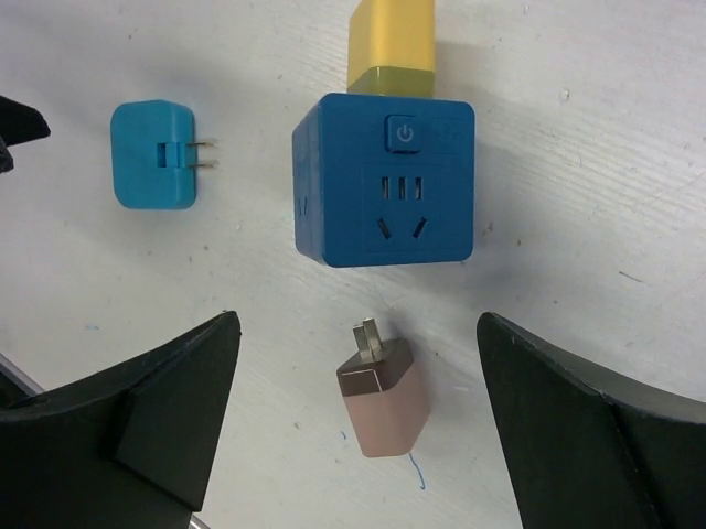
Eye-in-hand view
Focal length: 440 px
fingertip plane to the blue cube socket (millimetres): 39
the yellow plug at [391, 44] sideways correction (millimetres; use signs: + is right): +12
the pink plug at [384, 401] L/R of the fingertips: right
finger-to-teal adapter gap (millimetres): 186
side offset from the gripper to the blue cube socket (millimetres; count right as positive): +9
